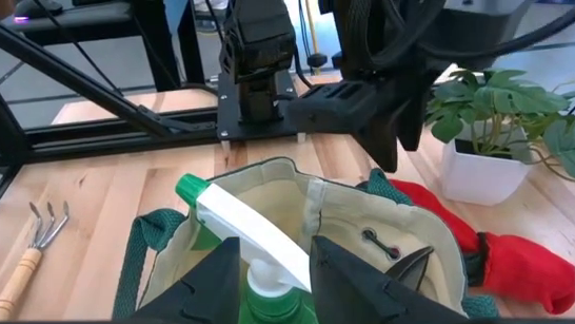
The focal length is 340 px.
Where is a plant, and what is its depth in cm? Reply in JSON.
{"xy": [501, 100], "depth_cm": 28.4}
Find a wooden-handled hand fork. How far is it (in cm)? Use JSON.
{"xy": [2, 309], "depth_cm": 30.8}
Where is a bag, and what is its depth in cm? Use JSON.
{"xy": [312, 206], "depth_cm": 21.8}
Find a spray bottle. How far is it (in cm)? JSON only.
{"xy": [281, 281], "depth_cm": 16.3}
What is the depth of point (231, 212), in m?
0.17
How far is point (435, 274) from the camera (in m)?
0.18
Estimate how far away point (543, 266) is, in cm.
25.2
